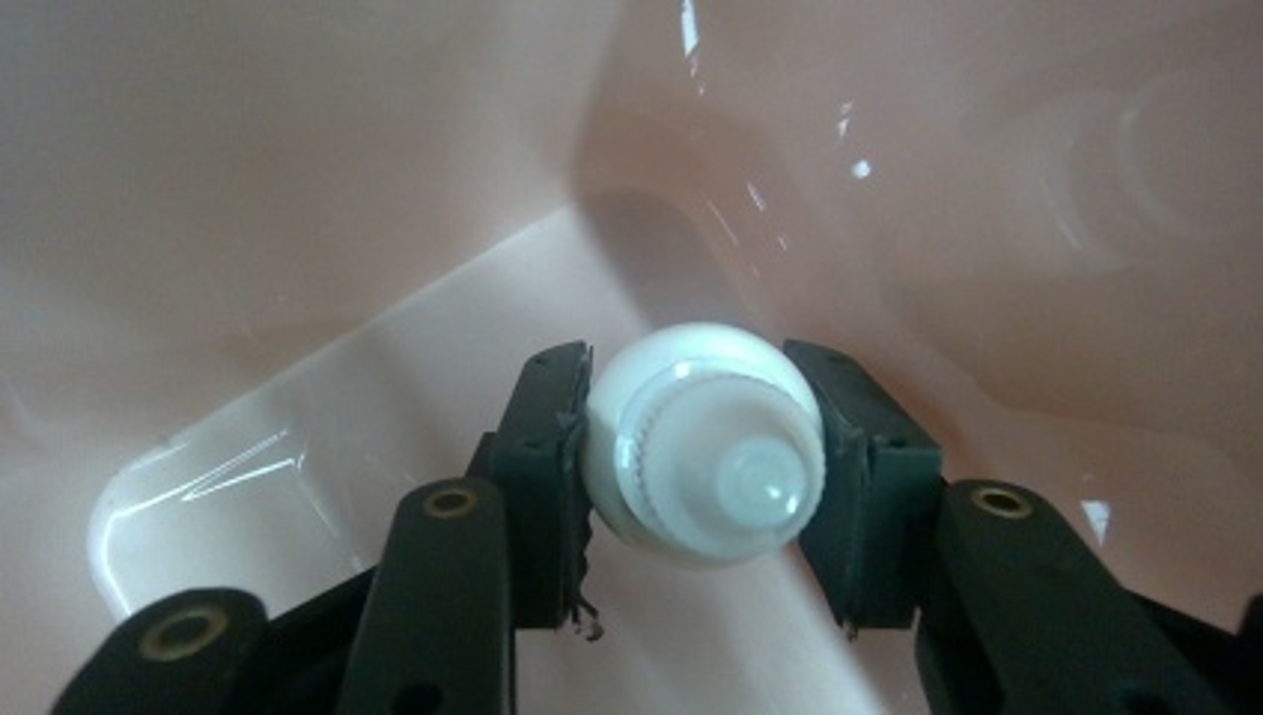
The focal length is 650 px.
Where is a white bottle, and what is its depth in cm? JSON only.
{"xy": [704, 451], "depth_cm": 7.4}
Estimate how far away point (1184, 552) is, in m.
0.14
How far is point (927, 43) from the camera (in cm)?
14.7
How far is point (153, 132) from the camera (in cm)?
14.0
